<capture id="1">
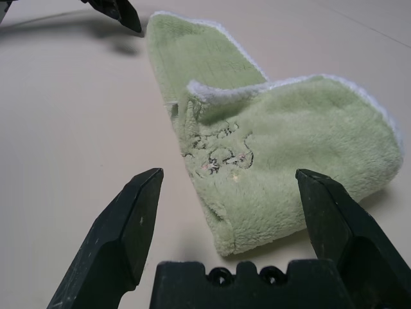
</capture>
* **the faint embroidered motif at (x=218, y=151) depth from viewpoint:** 4 inches
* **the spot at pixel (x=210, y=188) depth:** 4 inches
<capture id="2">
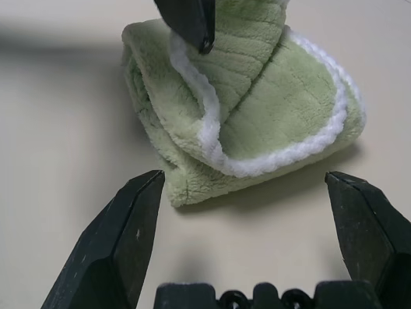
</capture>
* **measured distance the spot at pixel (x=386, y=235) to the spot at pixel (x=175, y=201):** 4 inches
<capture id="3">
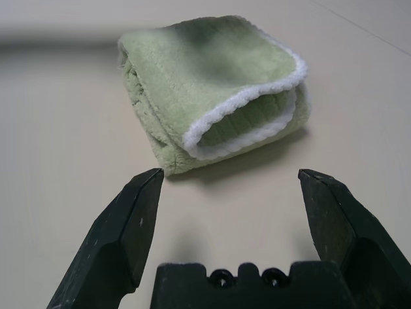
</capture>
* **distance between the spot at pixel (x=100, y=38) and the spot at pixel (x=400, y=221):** 12 inches
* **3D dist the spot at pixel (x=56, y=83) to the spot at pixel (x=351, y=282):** 9 inches
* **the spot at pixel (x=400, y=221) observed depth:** 6 inches
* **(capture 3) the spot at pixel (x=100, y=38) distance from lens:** 10 inches
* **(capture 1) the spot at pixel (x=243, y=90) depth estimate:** 5 inches
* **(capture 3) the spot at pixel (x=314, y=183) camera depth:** 4 inches
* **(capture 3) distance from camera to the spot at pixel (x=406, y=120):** 9 inches
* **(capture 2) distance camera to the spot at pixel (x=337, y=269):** 6 inches
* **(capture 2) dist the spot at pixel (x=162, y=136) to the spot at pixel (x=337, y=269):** 4 inches
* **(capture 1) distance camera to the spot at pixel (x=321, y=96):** 5 inches
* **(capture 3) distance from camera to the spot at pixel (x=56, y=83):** 8 inches
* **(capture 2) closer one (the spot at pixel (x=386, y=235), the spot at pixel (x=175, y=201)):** The spot at pixel (x=386, y=235)
